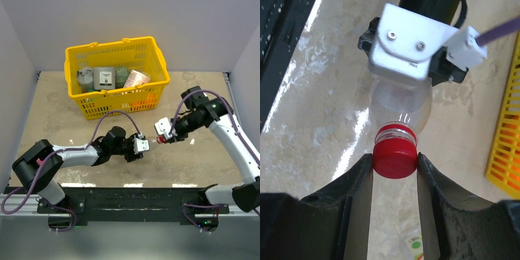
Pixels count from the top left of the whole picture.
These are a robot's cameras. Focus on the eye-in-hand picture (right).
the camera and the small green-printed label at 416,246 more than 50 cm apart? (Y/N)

N

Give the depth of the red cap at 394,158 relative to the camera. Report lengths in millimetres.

The depth is 137 mm.

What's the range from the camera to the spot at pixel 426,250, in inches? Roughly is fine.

Close to 4 in.

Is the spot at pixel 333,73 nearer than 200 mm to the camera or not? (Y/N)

N

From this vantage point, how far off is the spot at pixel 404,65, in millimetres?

Close to 142 mm.

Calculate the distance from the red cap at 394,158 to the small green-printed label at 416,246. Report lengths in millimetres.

Approximately 297 mm.

